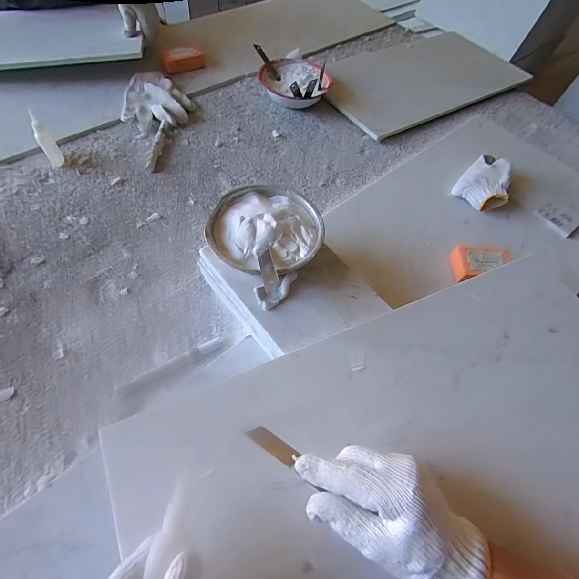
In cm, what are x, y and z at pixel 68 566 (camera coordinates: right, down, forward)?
(-22.6, 28.4, 35.1)

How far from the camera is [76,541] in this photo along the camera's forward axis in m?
0.36

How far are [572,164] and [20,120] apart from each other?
46.75 inches

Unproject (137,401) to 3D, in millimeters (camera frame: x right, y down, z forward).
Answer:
(-193, 143, 436)

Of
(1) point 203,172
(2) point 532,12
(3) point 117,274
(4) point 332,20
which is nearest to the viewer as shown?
(3) point 117,274

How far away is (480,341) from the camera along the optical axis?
0.43m

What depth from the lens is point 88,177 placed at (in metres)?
0.63

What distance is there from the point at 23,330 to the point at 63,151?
0.37 m

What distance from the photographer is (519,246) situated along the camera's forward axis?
62.7 cm

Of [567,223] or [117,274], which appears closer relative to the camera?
[117,274]

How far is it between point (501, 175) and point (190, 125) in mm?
638

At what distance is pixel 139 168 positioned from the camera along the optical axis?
2.138 ft

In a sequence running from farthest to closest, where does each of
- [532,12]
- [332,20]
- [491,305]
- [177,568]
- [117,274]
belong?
[532,12], [332,20], [117,274], [491,305], [177,568]

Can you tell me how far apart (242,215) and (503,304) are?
1.212 ft

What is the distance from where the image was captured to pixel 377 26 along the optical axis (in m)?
1.03

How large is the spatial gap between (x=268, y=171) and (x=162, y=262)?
282 millimetres

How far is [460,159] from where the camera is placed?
0.75 metres

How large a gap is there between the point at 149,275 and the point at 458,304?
0.45 metres

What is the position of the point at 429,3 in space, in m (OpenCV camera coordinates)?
(0.766, -1.568, 1.879)

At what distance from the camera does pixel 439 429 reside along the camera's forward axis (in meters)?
0.37

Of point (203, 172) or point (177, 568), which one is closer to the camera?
point (177, 568)

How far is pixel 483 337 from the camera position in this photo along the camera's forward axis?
43.5 centimetres
